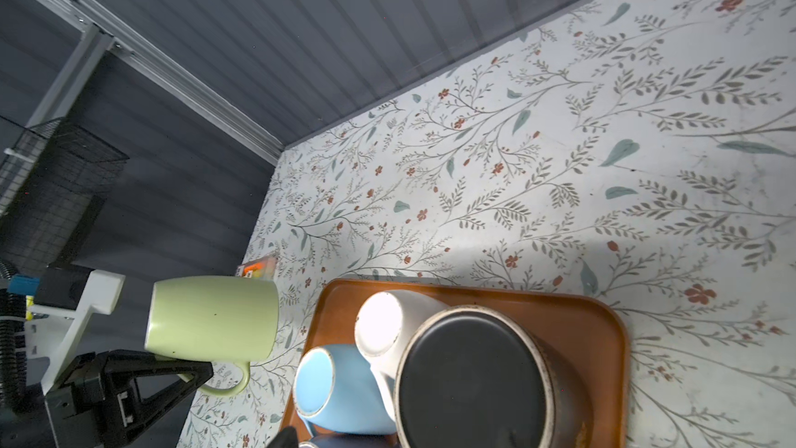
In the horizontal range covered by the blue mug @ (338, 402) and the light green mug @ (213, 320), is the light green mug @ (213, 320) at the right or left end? Left
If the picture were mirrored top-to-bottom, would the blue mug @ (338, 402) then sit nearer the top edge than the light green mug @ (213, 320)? Yes
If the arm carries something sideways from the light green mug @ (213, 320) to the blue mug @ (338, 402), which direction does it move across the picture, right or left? Right
